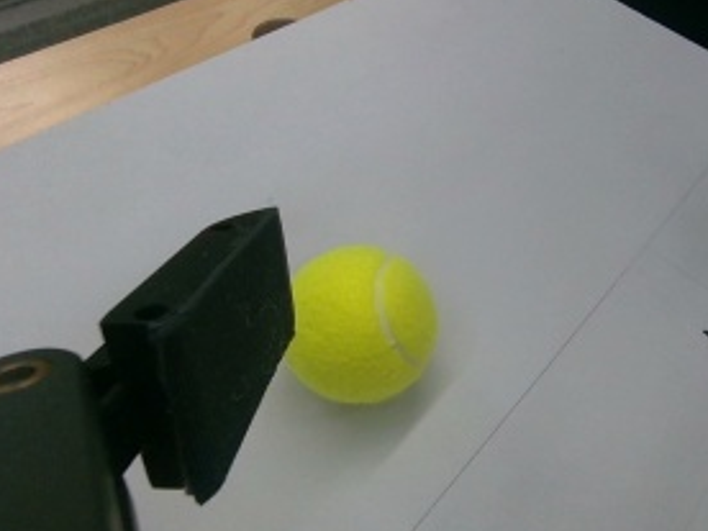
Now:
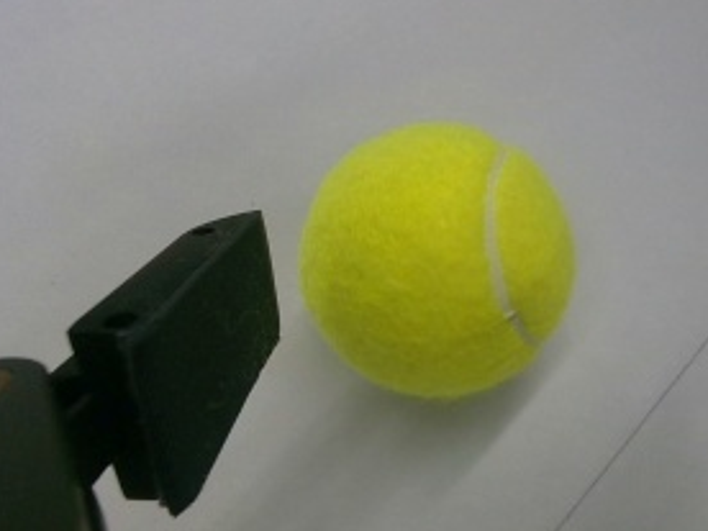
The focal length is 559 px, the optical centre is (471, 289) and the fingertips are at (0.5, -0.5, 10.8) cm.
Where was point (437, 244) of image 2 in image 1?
[349, 307]
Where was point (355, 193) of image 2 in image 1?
[307, 285]
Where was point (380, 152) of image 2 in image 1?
[321, 262]
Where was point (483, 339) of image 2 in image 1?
[379, 358]
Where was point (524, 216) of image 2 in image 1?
[398, 291]
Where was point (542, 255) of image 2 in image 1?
[410, 310]
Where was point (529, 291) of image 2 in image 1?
[403, 329]
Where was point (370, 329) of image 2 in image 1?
[317, 355]
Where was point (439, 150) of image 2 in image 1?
[352, 259]
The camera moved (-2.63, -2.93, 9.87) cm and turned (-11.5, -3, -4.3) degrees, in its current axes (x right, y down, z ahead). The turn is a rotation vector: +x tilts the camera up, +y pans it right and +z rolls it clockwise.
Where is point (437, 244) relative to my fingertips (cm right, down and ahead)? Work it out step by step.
Match in image 1: (349, 307)
Lens distortion: small
With the camera's turn undone = (349, 307) rotated by (11.5, 3, 4.3) degrees = (381, 186)
Disparity in y = 186 - 244 = -58 px
Pixels from centre = 186 - 289 = -103 px
Depth = (focal length * move down - pixels from centre * move ahead) / disparity = (559 * (-2.93) - (-103) * 9.87) / (-58) = (-1637.87 - (-1016.61)) / (-58) = -621.26 / (-58) = 10.7 cm
Right of the camera = (x - centre x) * depth / focal length = (437 - 471) * 10.7 / 559 = -0.7 cm
Down from the camera = (y - centre y) * depth / focal length = (244 - 289) * 10.7 / 559 = -0.9 cm
From the fingertips = (right, down, depth) - fingertips = (-0.7, -0.9, 10.7) - (0.5, -0.5, 10.8) = (-1.2, -0.4, -0.1) cm
Would the fingertips close on that exact spot? yes
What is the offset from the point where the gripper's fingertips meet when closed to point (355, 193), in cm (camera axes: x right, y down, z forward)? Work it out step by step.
Match in image 1: (307, 285)
Lens distortion: small
With the camera's turn undone = (307, 285) rotated by (11.5, 3, 4.3) degrees = (340, 161)
Disparity in y = 161 - 193 = -32 px
Pixels from centre = 161 - 289 = -128 px
Depth = (focal length * move down - pixels from centre * move ahead) / disparity = (559 * (-2.93) - (-128) * 9.87) / (-32) = (-1637.87 - (-1263.36)) / (-32) = -374.51 / (-32) = 11.7 cm
Right of the camera = (x - centre x) * depth / focal length = (355 - 471) * 11.7 / 559 = -2.4 cm
Down from the camera = (y - centre y) * depth / focal length = (193 - 289) * 11.7 / 559 = -2.0 cm
From the fingertips = (right, down, depth) - fingertips = (-2.4, -2.0, 11.7) - (0.5, -0.5, 10.8) = (-2.9, -1.5, 0.9) cm
Would the fingertips close on that exact spot? no
